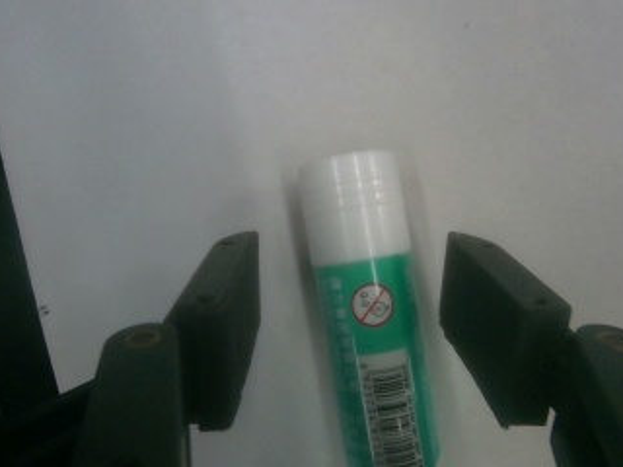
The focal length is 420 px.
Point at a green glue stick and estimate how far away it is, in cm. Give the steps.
Position in the image: (351, 191)
Opposite edges: (325, 320), (415, 305)
Apparent size = sqrt((415 - 325)^2 + (320 - 305)^2) = 91 px
Physical size: about 2.2 cm
Distance = focal length * physical size / apparent size = 420 * 2.2 / 91 = 10.2 cm
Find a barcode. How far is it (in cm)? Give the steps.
Position in the image: (386, 382)
Opposite edges: (369, 419), (413, 413)
Apparent size = sqrt((413 - 369)^2 + (419 - 413)^2) = 44 px
Physical size: about 1.0 cm
Distance = focal length * physical size / apparent size = 420 * 1.0 / 44 = 9.5 cm
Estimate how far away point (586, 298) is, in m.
0.12
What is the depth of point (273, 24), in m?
0.13
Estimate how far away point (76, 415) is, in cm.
6.3
